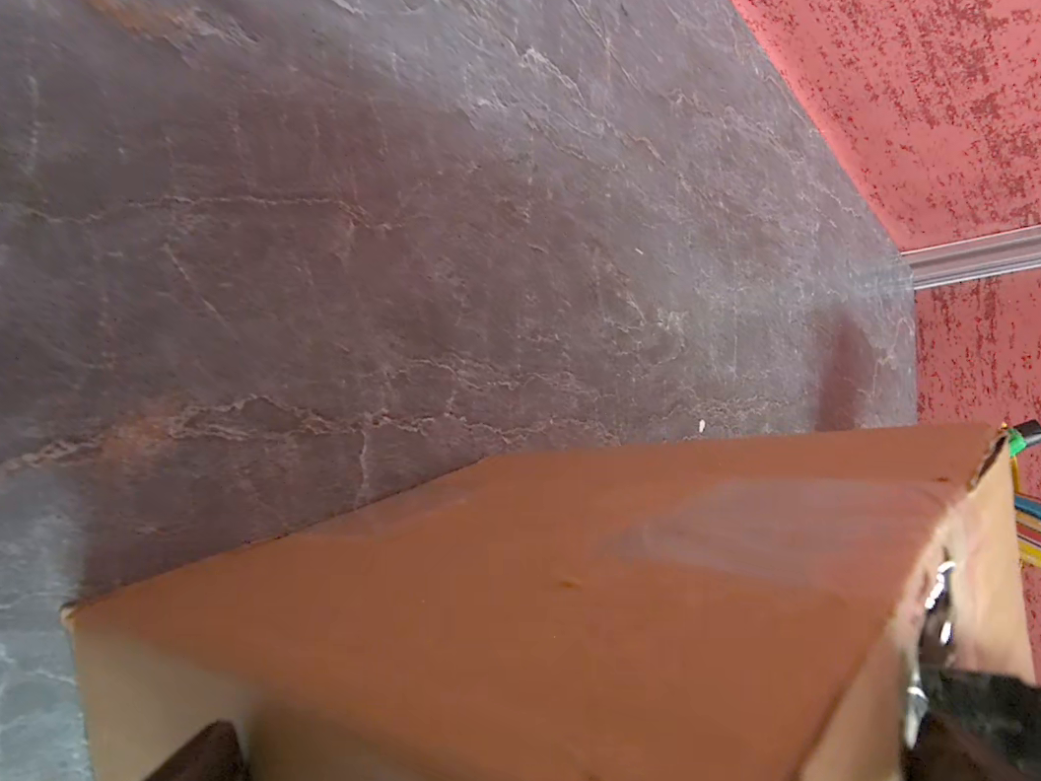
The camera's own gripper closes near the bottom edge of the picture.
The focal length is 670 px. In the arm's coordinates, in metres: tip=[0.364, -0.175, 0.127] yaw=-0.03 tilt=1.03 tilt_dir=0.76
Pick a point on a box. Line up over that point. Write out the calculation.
Box: at (526, 725)
Going straight down, the gripper lands at: (569, 758)
Offset right in the picture ≈ -0.024 m
Offset up in the picture ≈ 0.012 m
Picture right, in the arm's axes = (cos(yaw), sin(yaw)) = (cos(-0.03), sin(-0.03)) = (1.000, -0.030)
Picture up, in the arm's axes = (-sin(yaw), cos(yaw)) = (0.030, 1.000)
Move = offset right · picture right + offset up · picture up = -0.024 · (1.000, -0.030) + 0.012 · (0.030, 1.000) = (-0.024, 0.013) m
Goal = tip + move = (0.364, -0.175) + (-0.024, 0.013) = (0.340, -0.162) m
Distance to move = √((-0.024)² + 0.013²) = 0.027 m
Lined up before the move (within 0.02 m)? 0.027 ≥ 0.02, so no
